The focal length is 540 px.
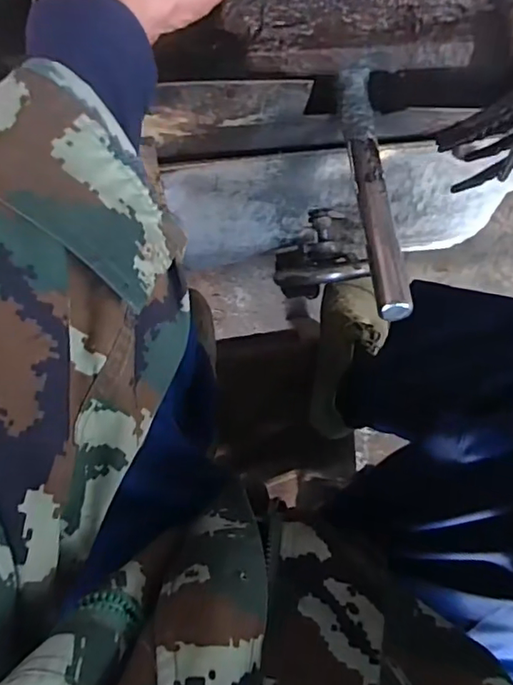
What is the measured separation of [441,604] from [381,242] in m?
0.263

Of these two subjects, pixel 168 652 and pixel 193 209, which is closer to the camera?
pixel 168 652

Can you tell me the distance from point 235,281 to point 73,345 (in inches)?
39.24

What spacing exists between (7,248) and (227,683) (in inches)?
8.27

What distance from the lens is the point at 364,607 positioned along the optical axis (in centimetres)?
32.8

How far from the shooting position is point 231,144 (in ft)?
1.407

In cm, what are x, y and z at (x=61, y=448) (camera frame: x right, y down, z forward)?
(-8.5, 4.6, 23.8)

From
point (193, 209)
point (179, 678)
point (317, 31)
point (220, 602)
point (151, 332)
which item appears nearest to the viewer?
point (179, 678)

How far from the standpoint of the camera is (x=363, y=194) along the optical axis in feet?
1.116

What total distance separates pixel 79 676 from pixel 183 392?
25.1 centimetres

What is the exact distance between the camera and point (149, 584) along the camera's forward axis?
0.274m

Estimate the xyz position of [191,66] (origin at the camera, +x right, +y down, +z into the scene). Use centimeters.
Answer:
(-6.1, -25.8, 50.9)

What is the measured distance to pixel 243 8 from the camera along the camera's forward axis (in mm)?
348

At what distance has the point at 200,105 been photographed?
0.364 metres

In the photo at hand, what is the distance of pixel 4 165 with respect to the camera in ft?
0.815

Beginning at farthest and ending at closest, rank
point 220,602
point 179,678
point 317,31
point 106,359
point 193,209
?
point 193,209 > point 317,31 > point 106,359 > point 220,602 > point 179,678

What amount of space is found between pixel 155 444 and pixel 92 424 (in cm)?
9.0

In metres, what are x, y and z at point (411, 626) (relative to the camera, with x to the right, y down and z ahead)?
(0.091, 0.167, 0.320)

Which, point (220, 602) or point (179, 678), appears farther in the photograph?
point (220, 602)

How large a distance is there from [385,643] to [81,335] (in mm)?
245

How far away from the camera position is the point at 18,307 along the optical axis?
0.242 metres

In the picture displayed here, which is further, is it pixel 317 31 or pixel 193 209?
pixel 193 209

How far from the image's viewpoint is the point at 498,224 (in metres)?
1.208
